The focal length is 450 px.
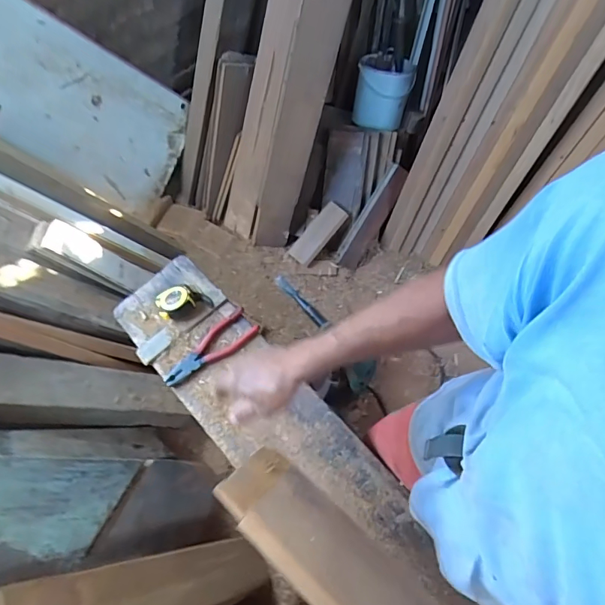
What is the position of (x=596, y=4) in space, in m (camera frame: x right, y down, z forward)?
(0.607, -0.615, 0.932)

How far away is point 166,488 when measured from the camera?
1013 mm

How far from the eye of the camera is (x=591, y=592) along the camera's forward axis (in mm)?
285

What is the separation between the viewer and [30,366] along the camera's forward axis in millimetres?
920

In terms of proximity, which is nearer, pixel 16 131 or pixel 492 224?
pixel 16 131

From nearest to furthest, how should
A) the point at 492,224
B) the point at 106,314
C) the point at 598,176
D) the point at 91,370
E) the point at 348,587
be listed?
the point at 598,176, the point at 348,587, the point at 91,370, the point at 106,314, the point at 492,224

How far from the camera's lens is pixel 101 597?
27.61 inches

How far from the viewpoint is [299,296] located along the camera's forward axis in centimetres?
146.5

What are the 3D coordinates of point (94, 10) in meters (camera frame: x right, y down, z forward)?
(-0.517, -0.724, 1.120)

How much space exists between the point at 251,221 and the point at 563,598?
1288 millimetres

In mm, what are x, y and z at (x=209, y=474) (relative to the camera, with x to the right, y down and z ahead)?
(-240, 446, 1168)

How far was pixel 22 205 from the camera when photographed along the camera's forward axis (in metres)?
1.071

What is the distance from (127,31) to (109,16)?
0.200 feet

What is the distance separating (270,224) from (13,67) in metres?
0.759

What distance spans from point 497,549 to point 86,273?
1.073 metres

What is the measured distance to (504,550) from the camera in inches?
14.85

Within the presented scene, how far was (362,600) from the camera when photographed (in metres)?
0.515

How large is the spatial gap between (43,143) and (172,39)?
48.6 cm

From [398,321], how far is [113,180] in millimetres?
1168

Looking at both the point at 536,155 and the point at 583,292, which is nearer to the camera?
the point at 583,292

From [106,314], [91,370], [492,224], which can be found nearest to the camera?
[91,370]

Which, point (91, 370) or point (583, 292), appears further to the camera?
point (91, 370)

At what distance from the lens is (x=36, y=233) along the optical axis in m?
1.065
